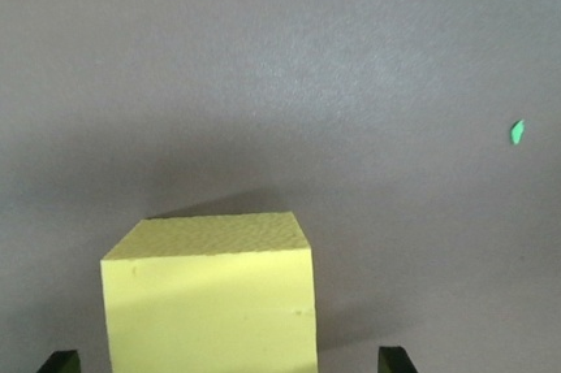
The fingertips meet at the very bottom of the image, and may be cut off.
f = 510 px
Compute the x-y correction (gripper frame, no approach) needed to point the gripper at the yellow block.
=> left 0.003 m; up 0.032 m
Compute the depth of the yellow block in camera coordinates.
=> roughly 0.128 m
